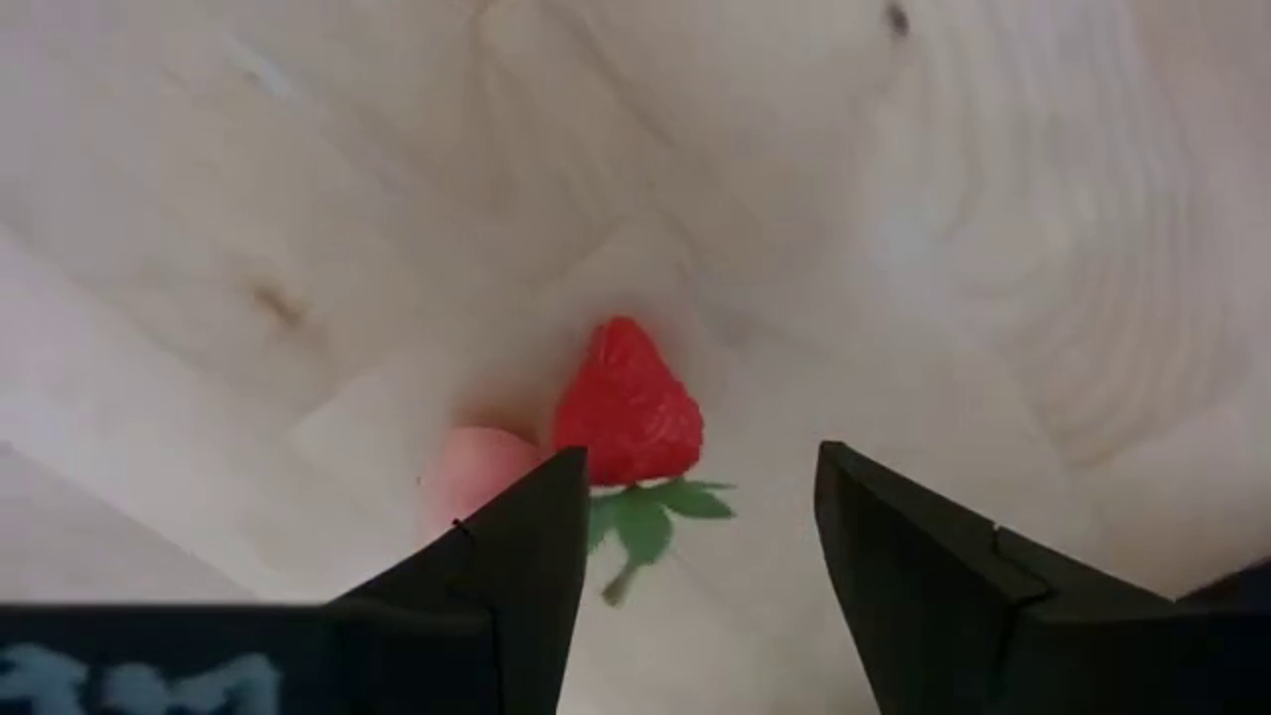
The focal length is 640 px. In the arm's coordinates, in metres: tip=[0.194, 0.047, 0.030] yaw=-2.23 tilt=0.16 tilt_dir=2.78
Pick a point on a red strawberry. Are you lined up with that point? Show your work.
Red strawberry: pixel (628, 416)
Where the gripper would land: (678, 363)
Error right in the image ≈ -0.012 m
Error up in the image ≈ -0.006 m
Image right, in the arm's axes = (cos(yaw), sin(yaw)) = (cos(-2.23), sin(-2.23)) = (-0.612, -0.790)
Image up, in the arm's axes = (-sin(yaw), cos(yaw)) = (0.790, -0.612)
Move = error right · image right + error up · image up = -0.012 · (-0.612, -0.790) + (-0.006) · (0.790, -0.612) = (0.003, 0.013) m
New position = tip + move = (0.194, 0.047) + (0.003, 0.013) = (0.197, 0.060) m
Distance to move = √(0.003² + 0.013²) = 0.013 m
Lined up (within 0.02 m)? 0.013 < 0.02, so yes
